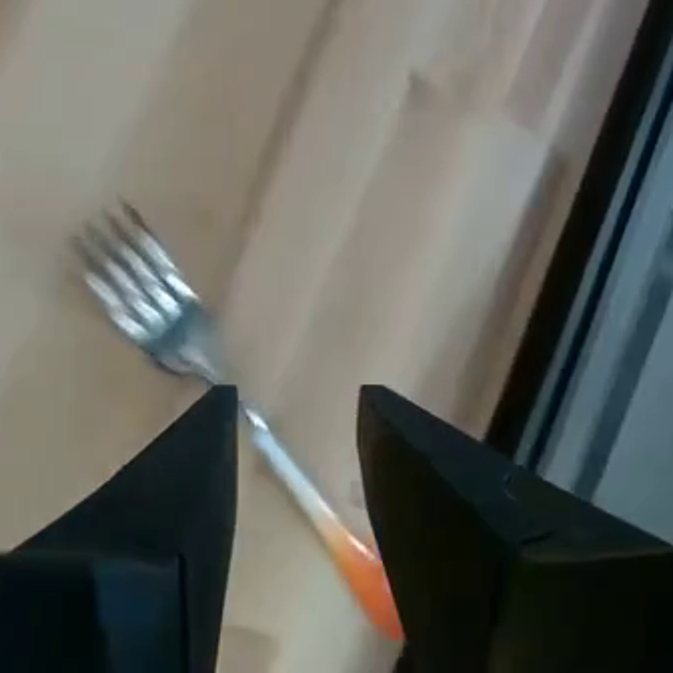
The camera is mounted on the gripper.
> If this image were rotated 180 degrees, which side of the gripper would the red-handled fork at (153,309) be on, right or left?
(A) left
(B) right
B
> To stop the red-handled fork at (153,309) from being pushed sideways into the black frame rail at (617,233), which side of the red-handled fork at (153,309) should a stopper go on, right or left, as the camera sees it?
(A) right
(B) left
A
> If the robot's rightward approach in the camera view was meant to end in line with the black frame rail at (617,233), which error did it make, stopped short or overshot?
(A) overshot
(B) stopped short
B
